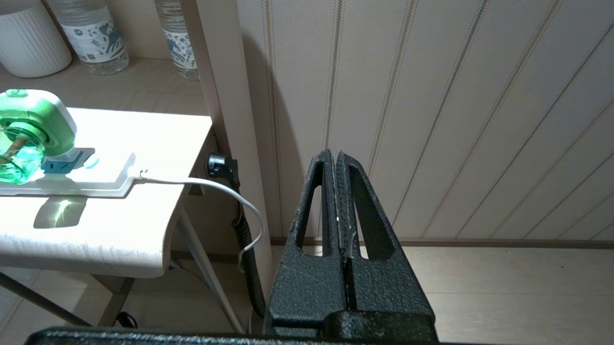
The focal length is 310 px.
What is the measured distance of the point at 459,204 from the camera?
957 millimetres

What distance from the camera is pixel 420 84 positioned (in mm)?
607

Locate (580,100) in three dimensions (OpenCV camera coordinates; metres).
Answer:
(0.560, -0.148, 0.634)

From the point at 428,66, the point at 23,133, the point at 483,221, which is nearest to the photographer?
the point at 23,133

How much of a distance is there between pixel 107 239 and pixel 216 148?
7.80 inches

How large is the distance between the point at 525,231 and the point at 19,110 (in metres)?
1.334

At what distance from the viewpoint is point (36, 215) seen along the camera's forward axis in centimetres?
33.9

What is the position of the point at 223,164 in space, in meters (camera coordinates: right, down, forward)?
(-0.124, -0.012, 0.447)

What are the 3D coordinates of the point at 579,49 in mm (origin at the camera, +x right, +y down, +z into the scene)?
(478, -217, 544)

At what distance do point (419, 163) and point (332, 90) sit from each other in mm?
332

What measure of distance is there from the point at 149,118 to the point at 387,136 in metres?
0.502

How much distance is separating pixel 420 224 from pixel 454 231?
14.1 centimetres

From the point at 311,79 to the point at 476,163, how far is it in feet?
1.638

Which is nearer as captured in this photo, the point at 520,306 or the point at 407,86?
the point at 407,86

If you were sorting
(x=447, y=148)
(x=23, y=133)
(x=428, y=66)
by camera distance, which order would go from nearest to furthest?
(x=23, y=133) → (x=428, y=66) → (x=447, y=148)

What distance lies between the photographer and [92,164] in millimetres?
355

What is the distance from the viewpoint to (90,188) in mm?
345

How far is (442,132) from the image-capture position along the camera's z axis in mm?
713

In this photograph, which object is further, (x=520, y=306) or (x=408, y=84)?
(x=520, y=306)

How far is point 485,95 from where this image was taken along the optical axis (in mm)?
628

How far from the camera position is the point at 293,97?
640 mm

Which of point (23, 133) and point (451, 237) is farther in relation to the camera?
point (451, 237)

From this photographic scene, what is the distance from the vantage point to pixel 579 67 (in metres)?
0.572
